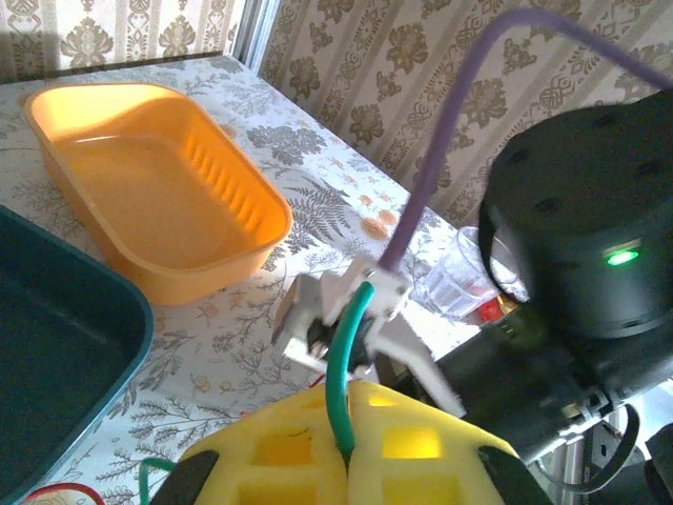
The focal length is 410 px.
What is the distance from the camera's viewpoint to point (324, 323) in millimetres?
150

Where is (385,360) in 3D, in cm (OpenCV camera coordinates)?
(2.3, 5.4, 20.7)

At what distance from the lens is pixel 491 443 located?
0.065 metres

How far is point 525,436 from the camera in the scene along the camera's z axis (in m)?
0.163

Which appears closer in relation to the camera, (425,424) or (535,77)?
(425,424)

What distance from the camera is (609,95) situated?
50.8 centimetres

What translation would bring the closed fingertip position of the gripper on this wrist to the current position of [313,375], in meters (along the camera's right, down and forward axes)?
(-0.025, 0.076, 0.276)

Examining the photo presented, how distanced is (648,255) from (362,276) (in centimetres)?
8.5

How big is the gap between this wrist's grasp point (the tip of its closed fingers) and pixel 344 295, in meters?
0.056

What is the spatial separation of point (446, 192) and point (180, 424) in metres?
0.532

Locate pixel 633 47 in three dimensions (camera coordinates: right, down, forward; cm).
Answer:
(34.6, -24.2, 47.9)

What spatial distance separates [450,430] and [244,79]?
69.6cm

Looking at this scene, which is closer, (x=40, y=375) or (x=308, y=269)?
(x=40, y=375)

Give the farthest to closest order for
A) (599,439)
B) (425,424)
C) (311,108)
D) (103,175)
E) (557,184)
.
(311,108) > (599,439) > (103,175) > (557,184) > (425,424)

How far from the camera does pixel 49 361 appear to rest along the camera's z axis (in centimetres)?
28.4

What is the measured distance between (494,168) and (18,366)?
12.62 inches

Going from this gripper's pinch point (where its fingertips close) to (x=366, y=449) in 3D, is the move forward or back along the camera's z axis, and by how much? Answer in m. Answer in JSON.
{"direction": "back", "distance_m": 0.030}

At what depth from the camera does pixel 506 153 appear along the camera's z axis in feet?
0.475

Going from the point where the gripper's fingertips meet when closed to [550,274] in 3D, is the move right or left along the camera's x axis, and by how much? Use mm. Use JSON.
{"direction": "right", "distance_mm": 64}

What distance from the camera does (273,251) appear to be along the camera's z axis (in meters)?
0.446

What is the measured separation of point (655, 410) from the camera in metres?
0.543

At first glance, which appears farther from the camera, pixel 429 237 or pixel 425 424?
pixel 429 237

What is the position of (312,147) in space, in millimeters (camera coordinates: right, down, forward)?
(-41, -158, 614)

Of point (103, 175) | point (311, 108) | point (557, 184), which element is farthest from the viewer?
point (311, 108)

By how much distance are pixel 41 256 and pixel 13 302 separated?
0.047m

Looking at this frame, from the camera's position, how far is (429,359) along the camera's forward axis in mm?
158

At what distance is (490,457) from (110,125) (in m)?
0.490
